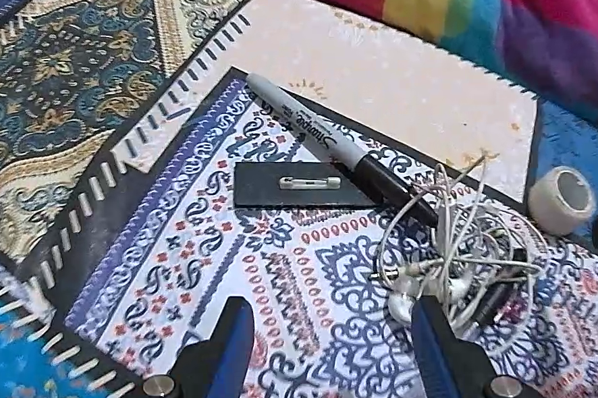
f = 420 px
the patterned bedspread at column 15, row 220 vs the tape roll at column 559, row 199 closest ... The patterned bedspread.
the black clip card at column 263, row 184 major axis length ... 6 cm.
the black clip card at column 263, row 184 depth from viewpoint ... 21 cm.
